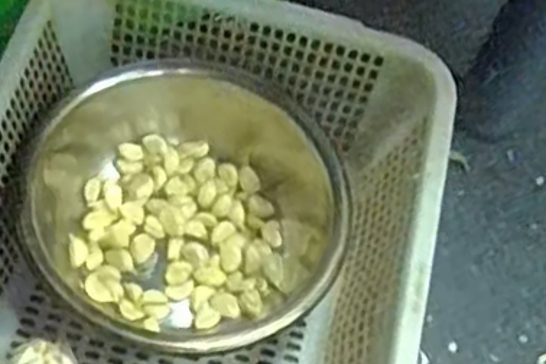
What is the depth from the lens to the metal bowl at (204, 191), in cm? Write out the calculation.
Edge pixels: (19, 209), (350, 209)
Physical size parallel to the image plane ≈ 29.2 cm
Size in pixels = 350 − 19 = 331 px
Focal length ≈ 850 px
Depth = focal length × physical size / size in pixels = 850 × 29.2 / 331 = 75.0 cm
